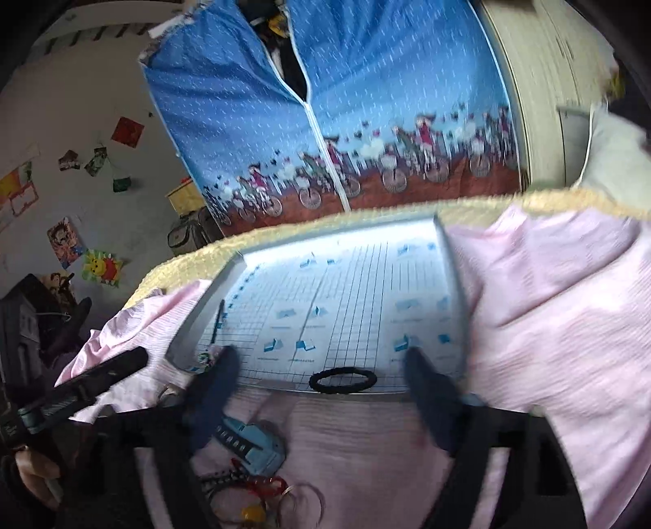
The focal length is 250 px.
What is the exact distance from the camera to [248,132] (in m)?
0.889

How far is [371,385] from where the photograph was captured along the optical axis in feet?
0.561

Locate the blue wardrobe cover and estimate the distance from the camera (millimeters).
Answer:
(387, 102), 675 millimeters

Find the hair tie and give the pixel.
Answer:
(343, 379)

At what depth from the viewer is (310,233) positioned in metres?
0.392

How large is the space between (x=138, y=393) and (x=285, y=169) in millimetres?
952

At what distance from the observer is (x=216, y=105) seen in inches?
32.91

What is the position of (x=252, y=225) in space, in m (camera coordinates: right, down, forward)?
(-0.351, -0.294, 1.205)

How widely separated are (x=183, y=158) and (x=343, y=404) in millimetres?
1383

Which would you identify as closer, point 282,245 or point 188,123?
point 282,245

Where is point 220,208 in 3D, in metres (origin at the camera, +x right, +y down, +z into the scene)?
(-0.535, -0.398, 1.209)

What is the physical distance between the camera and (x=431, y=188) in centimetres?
83.5

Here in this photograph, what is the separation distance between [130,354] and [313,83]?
995mm

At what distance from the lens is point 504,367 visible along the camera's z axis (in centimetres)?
15.0

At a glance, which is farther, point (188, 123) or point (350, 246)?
point (188, 123)

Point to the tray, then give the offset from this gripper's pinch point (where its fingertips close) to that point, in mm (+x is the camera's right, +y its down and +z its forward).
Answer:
(448, 261), offset (138, -60, 120)

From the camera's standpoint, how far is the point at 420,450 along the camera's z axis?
5.29 inches

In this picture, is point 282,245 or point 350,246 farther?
point 282,245

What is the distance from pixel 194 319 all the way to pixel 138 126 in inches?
106.99

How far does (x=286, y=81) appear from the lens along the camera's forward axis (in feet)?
2.400
